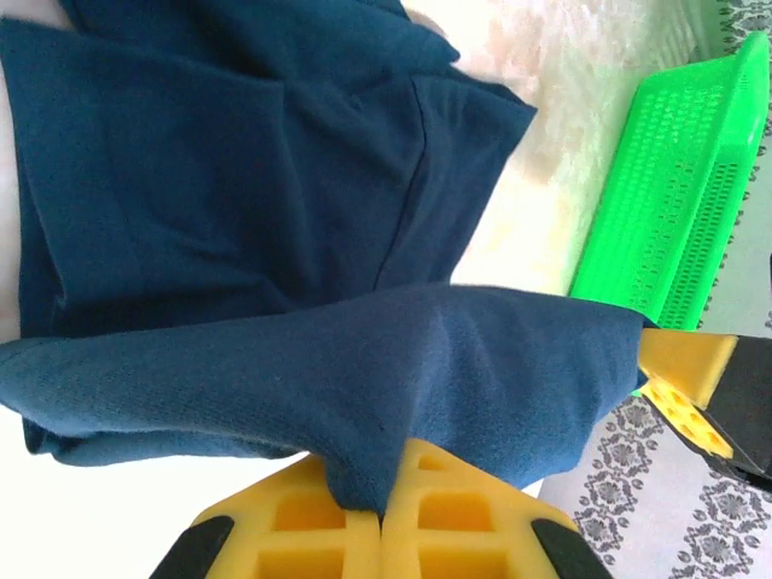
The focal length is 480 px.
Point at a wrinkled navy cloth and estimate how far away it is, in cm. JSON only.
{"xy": [502, 376], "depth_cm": 14.5}
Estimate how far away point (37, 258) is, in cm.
15.8
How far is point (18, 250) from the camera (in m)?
0.159
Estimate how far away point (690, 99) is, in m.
0.457
